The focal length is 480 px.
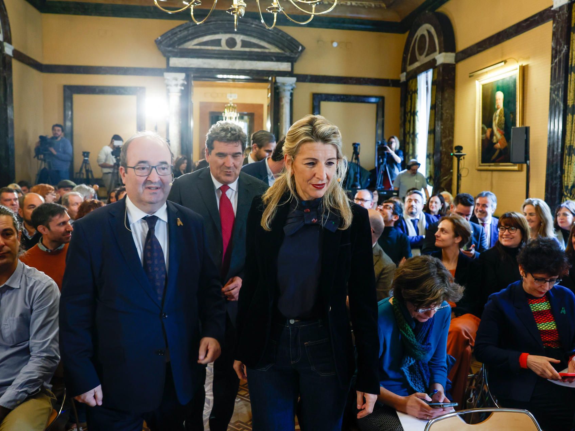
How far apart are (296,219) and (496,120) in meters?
6.85

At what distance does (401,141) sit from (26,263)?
9222 millimetres

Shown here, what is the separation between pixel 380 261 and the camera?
10.9ft

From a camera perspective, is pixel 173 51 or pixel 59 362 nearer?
pixel 59 362

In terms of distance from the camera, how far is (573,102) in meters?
5.77

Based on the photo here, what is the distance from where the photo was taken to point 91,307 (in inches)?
64.0

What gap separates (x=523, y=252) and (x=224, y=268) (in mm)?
1543

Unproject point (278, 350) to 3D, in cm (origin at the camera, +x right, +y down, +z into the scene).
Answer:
(-3, 44, 158)

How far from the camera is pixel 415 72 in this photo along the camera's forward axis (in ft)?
32.6

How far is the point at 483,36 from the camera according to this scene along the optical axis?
7.78 meters

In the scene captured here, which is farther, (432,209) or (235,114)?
(235,114)

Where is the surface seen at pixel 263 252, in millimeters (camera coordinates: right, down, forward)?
(-78, 120, 1595)

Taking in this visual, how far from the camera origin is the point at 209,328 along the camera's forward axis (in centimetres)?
178

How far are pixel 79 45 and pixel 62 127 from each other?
5.65 ft

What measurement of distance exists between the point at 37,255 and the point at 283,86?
27.0 ft

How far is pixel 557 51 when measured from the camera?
6.03m

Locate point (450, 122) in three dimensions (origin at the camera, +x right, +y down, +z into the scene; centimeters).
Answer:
(297, -169, 885)

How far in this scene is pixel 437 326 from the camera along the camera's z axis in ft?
7.04

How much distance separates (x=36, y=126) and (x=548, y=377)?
403 inches

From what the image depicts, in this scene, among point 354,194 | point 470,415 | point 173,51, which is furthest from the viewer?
point 173,51

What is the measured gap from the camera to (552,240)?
2.53m

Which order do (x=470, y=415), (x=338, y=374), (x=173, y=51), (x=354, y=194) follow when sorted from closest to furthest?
(x=338, y=374)
(x=470, y=415)
(x=354, y=194)
(x=173, y=51)

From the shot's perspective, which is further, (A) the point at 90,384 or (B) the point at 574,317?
(B) the point at 574,317
